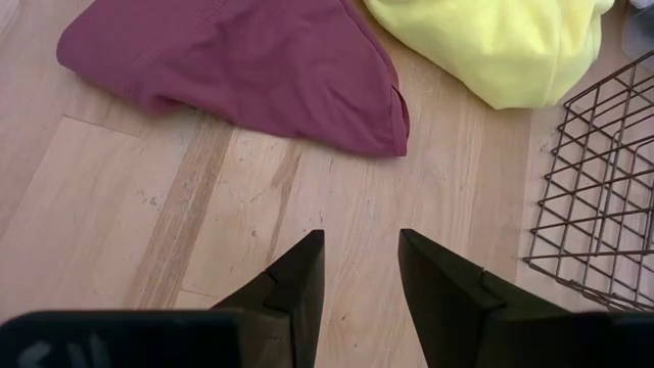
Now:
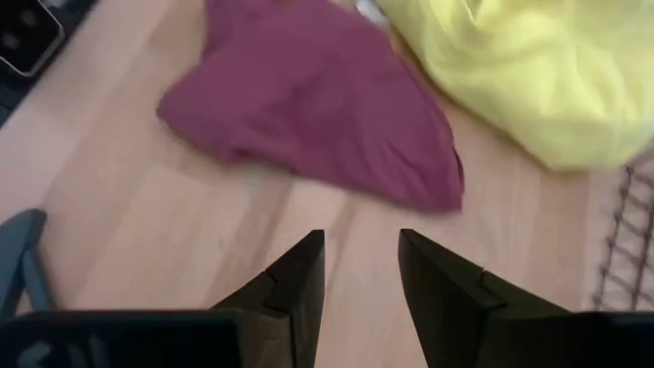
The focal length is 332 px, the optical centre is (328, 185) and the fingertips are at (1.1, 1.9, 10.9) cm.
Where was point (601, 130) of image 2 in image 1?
[540, 66]
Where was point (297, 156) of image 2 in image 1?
[230, 104]
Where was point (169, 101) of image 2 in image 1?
[67, 42]
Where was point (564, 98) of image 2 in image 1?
[505, 36]
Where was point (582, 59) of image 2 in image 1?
out of view
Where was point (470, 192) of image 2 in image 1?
[415, 133]
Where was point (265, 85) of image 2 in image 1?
[183, 22]
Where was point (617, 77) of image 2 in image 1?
[555, 10]
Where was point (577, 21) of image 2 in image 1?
out of view
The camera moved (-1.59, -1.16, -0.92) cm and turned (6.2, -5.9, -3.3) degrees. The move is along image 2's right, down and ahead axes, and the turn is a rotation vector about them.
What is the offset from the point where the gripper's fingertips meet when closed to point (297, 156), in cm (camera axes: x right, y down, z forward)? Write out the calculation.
Same point in image 1: (230, 104)
Lens distortion: small
With the camera's turn undone = (230, 104) rotated by (-6.2, 5.9, 3.3) degrees = (271, 138)
Parallax in x = 271 − 297 = -26 px
Pixels from centre = 271 − 328 = -57 px
Depth = (focal length × move right − pixels from centre × move ahead) / parallax = (332 × (-1.59) − (-57) × (-0.92)) / (-26) = (-527.88 − 52.44) / (-26) = -580.32 / (-26) = 22.3 cm
Right of the camera = (x − centre x) × depth / focal length = (297 − 328) × 22.3 / 332 = -2.1 cm
Down from the camera = (y − centre y) × depth / focal length = (156 − 185) × 22.3 / 332 = -1.9 cm
From the fingertips = (right, down, depth) − fingertips = (-2.1, -1.9, 22.3) − (1.1, 1.9, 10.9) = (-3.2, -3.8, 11.4) cm
Is that point where the fingertips would close? no
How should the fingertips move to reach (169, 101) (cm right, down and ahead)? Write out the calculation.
Same point in image 1: (67, 42)
Lens distortion: small
With the camera's turn undone = (67, 42) rotated by (-6.2, 5.9, 3.3) degrees = (134, 79)
Parallax in x = 134 − 169 = -35 px
Pixels from centre = 134 − 328 = -194 px
Depth = (focal length × move right − pixels from centre × move ahead) / parallax = (332 × (-1.59) − (-194) × (-0.92)) / (-35) = (-527.88 − 178.48) / (-35) = -706.36 / (-35) = 20.2 cm
Right of the camera = (x − centre x) × depth / focal length = (169 − 328) × 20.2 / 332 = -9.7 cm
Down from the camera = (y − centre y) × depth / focal length = (101 − 185) × 20.2 / 332 = -5.1 cm
From the fingertips = (right, down, depth) − fingertips = (-9.7, -5.1, 20.2) − (1.1, 1.9, 10.9) = (-10.8, -7.0, 9.3) cm
Is that point where the fingertips would close? no
